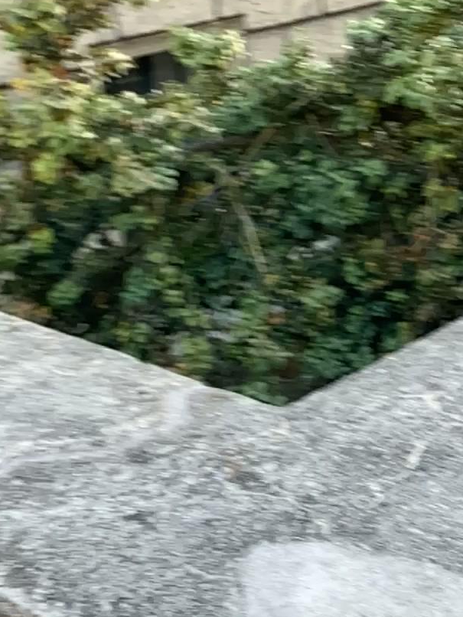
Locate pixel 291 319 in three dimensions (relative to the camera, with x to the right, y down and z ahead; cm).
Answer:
(14, 3, 283)

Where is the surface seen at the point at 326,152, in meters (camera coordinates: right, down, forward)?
(0.23, -0.38, 2.99)

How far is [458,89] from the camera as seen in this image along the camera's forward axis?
2639 millimetres

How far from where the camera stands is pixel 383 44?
8.98 ft

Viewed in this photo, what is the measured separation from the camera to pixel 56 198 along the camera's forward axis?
111 inches

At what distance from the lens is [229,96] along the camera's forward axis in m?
3.00

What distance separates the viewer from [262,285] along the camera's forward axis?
282 centimetres

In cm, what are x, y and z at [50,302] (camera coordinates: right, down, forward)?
(-41, -1, 281)

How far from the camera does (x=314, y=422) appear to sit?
1.21 meters

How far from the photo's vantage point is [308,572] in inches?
37.5

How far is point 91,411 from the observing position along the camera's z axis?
4.17 feet

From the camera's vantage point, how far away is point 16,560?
1.04 m
